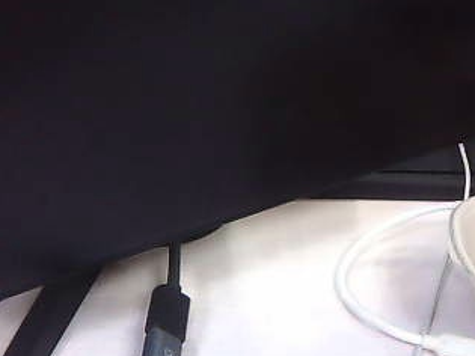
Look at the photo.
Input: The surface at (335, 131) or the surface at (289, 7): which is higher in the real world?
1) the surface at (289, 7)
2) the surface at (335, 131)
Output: 1
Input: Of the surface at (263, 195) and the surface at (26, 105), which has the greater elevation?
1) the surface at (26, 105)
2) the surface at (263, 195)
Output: 1
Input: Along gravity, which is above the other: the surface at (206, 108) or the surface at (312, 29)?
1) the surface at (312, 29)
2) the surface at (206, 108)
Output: 1
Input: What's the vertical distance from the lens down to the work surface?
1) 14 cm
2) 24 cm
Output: 2
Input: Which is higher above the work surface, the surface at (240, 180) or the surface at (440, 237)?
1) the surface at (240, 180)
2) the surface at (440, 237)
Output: 1
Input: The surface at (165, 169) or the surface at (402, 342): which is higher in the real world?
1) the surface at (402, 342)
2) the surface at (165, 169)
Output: 2
